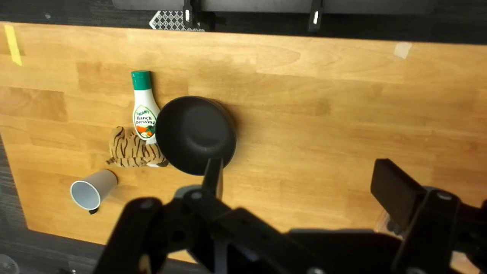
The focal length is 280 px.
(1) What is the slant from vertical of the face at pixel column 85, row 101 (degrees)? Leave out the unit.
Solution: 90
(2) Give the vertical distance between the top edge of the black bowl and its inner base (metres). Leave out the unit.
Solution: 0.056
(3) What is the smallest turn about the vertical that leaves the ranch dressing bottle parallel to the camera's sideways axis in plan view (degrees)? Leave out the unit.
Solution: 84
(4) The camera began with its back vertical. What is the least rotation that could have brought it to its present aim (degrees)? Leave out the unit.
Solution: 66
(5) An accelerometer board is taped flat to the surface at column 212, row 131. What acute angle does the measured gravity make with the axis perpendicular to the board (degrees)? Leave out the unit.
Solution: 1
